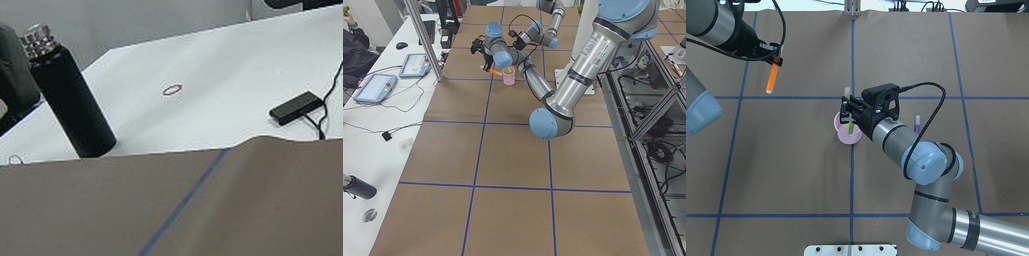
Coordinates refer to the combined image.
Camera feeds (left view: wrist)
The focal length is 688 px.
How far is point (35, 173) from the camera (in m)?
0.924
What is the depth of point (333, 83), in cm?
108.1
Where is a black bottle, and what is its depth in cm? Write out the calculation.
Pixel: (79, 107)
Edge pixels: (47, 101), (84, 81)
Size in pixels = sqrt((84 - 47)^2 + (101 - 81)^2) = 42 px
Actual size: about 6.7 cm
Depth = focal length * actual size / size in pixels = 688 * 6.7 / 42 = 109.8 cm
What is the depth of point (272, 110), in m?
1.056
